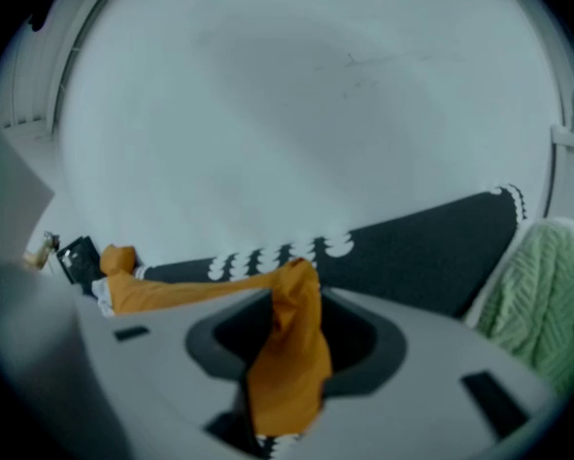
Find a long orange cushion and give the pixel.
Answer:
(196, 291)

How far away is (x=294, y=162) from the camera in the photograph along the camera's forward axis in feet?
0.757

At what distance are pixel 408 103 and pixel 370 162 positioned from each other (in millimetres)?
129

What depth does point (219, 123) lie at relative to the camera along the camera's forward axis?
22.1 centimetres

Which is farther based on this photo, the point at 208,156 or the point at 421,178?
the point at 208,156

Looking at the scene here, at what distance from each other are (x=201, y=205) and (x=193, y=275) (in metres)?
0.181

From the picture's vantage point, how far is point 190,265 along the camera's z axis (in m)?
0.363

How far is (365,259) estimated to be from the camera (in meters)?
0.218

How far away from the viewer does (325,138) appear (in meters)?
0.204

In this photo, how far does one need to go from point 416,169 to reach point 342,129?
0.148 meters

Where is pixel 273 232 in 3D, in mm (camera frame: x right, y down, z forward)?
(-28, 6, 296)

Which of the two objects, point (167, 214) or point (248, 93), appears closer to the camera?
point (248, 93)

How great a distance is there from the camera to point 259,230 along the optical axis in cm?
30.0

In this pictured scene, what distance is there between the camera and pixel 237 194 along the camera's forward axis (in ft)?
0.910

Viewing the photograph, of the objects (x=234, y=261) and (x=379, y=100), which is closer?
(x=379, y=100)

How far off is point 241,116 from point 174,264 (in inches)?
18.74

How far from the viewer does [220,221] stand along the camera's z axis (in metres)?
0.313

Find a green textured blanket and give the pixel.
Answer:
(546, 295)

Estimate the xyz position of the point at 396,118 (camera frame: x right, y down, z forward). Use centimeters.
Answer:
(17.7, -17.8, 16.1)
